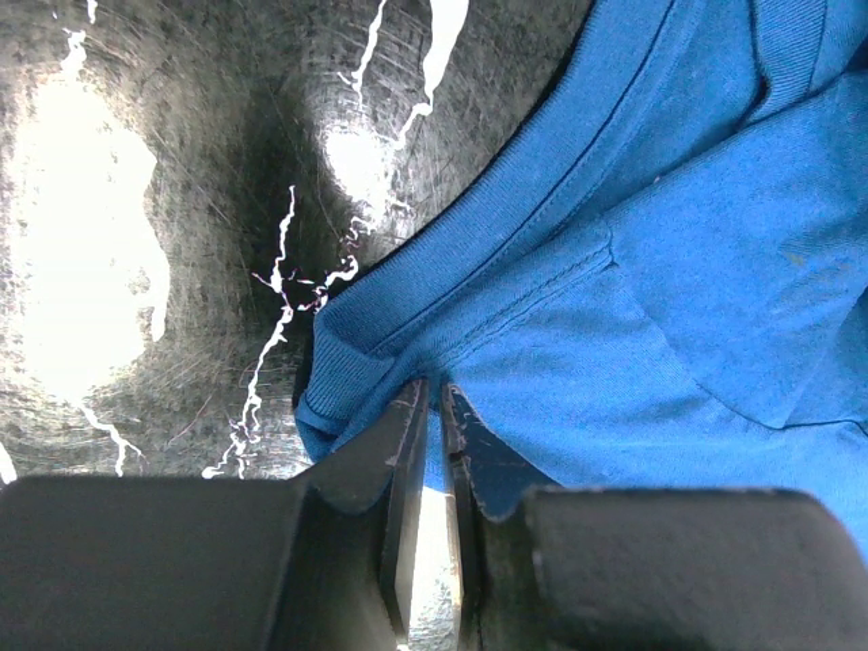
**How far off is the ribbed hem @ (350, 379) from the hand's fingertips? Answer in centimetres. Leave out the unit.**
2.4

